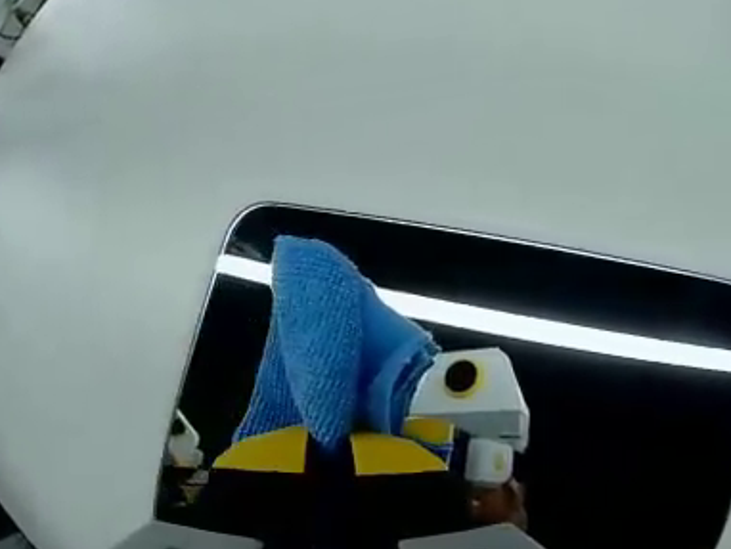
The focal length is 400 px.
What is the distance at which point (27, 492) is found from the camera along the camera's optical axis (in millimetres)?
162

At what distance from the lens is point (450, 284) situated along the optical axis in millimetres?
138

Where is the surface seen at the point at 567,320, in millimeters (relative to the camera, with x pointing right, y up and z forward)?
(69, -16, 125)

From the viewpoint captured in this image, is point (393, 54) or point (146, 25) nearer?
point (393, 54)

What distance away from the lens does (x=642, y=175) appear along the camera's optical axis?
134 mm

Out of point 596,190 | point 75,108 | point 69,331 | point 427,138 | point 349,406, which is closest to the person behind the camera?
point 349,406

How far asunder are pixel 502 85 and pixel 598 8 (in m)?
0.090

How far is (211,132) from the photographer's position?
19.0 cm

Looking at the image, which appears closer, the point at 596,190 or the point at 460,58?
the point at 596,190

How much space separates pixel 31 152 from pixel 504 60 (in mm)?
366

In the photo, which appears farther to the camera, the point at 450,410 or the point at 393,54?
the point at 393,54

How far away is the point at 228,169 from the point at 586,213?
0.159 metres

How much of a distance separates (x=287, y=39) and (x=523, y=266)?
0.174 m

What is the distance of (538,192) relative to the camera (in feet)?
0.469

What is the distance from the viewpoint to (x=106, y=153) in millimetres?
211

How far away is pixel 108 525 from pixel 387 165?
224 millimetres

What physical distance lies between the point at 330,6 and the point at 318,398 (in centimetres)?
21.1

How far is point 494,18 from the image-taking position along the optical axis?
0.552ft

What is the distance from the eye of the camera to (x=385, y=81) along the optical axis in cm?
17.2

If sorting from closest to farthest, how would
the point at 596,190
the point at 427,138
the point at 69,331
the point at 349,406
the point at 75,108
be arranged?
the point at 349,406 → the point at 596,190 → the point at 427,138 → the point at 69,331 → the point at 75,108

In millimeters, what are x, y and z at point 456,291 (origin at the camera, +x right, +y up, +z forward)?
(32, -6, 137)

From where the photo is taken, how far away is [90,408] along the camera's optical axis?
6.50 inches

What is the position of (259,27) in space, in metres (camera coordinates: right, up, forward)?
(-0.061, 0.151, 0.206)
